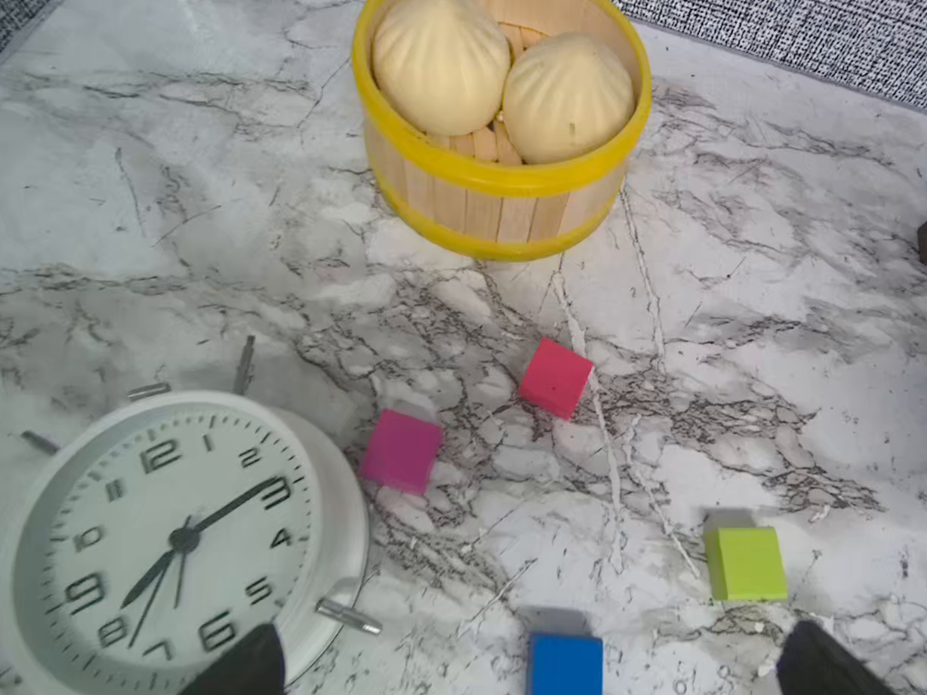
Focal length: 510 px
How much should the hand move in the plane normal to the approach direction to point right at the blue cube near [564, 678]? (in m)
0.015 m right, 0.113 m down.
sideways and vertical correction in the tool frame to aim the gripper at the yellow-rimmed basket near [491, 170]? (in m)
0.015 m left, 0.057 m up.
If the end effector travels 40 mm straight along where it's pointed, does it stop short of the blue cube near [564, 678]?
Yes.
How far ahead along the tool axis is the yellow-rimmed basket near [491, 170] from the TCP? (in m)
0.192 m.
